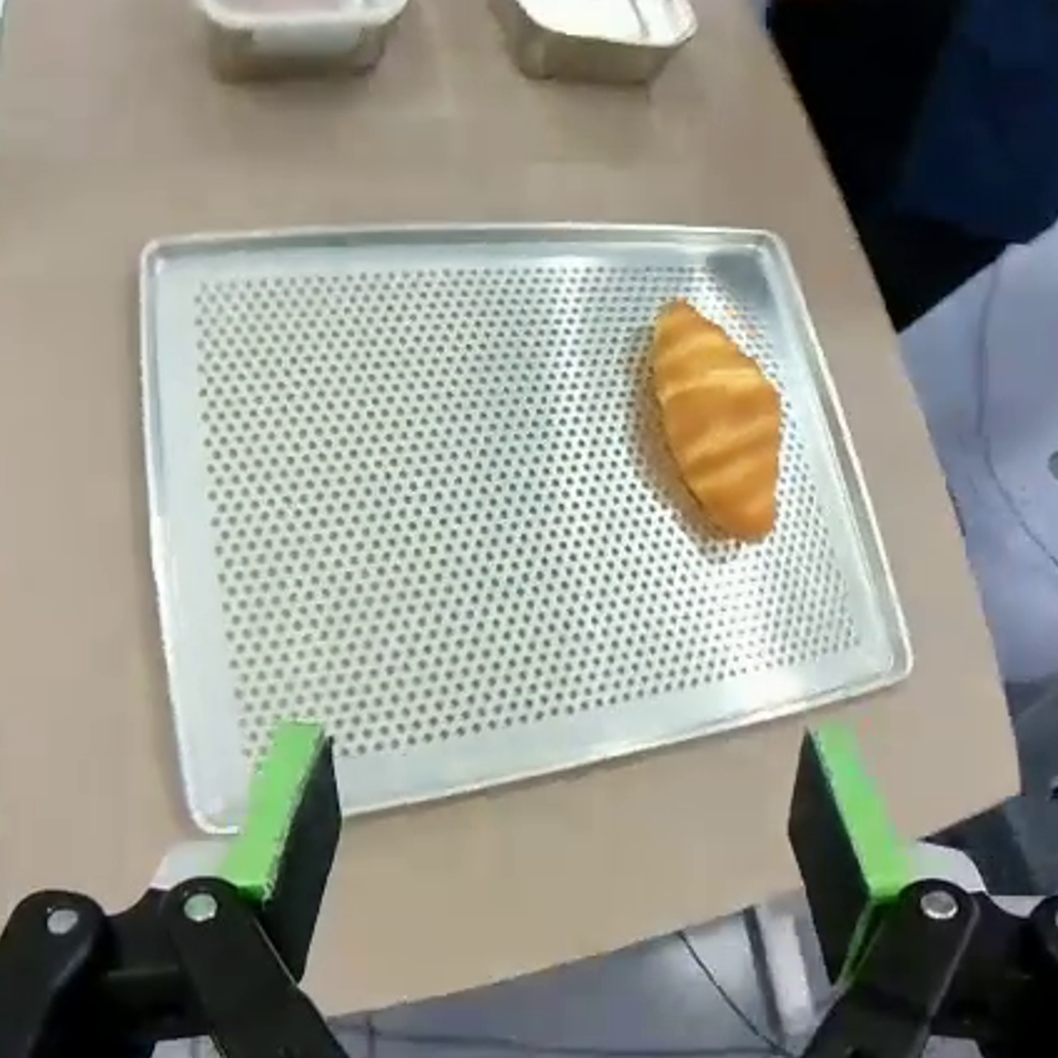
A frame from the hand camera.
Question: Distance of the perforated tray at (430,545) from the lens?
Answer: 45.3 cm.

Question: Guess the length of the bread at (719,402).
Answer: 13.0 cm.

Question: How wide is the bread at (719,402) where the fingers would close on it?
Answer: 6.6 cm.

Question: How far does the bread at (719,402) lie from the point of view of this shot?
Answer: 48.3 cm.

